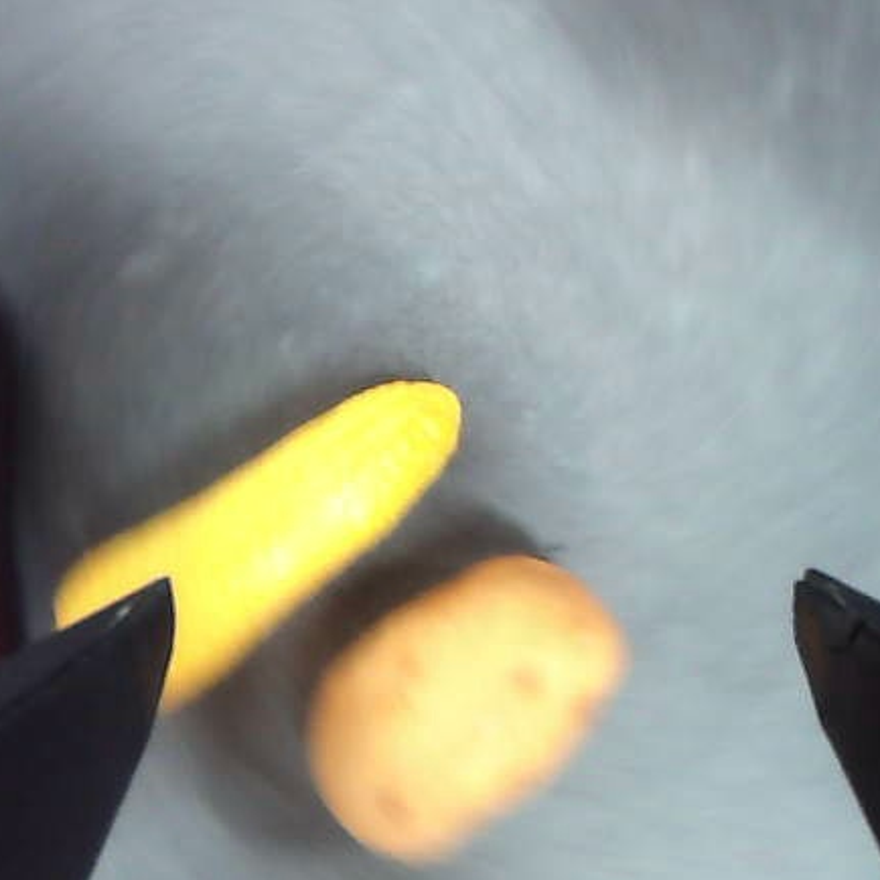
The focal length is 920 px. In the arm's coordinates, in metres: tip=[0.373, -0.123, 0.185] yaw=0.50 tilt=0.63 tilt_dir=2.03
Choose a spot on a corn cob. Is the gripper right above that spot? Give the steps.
Corn cob: pixel (280, 520)
Spot straight below the gripper: (475, 635)
Gap right in the image ≈ -0.056 m
Gap up in the image ≈ 0.033 m
Image right, in the arm's axes = (cos(yaw), sin(yaw)) = (cos(0.50), sin(0.50)) = (0.878, 0.479)
Image up, in the arm's axes = (-sin(yaw), cos(yaw)) = (-0.479, 0.878)
Move = gap right * image right + gap up * image up = -0.056 * (0.878, 0.479) + 0.033 * (-0.479, 0.878) = (-0.065, 0.002) m
New position = tip + move = (0.373, -0.123) + (-0.065, 0.002) = (0.308, -0.121) m
Distance to move = sqrt((-0.065)^2 + 0.002^2) = 0.065 m
Lined up (within 0.02 m)? 0.065 >= 0.02, so no
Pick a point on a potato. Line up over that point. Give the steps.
Potato: pixel (463, 702)
Spot straight below the gripper: (475, 635)
Gap right in the image ≈ -0.004 m
Gap up in the image ≈ -0.017 m
Image right, in the arm's axes = (cos(yaw), sin(yaw)) = (cos(0.50), sin(0.50)) = (0.878, 0.479)
Image up, in the arm's axes = (-sin(yaw), cos(yaw)) = (-0.479, 0.878)
Move = gap right * image right + gap up * image up = -0.004 * (0.878, 0.479) + (-0.017) * (-0.479, 0.878) = (0.005, -0.017) m
New position = tip + move = (0.373, -0.123) + (0.005, -0.017) = (0.378, -0.140) m
Distance to move = sqrt(0.005^2 + (-0.017)^2) = 0.018 m
Already lined up (within 0.02 m)? 0.018 < 0.02, so yes
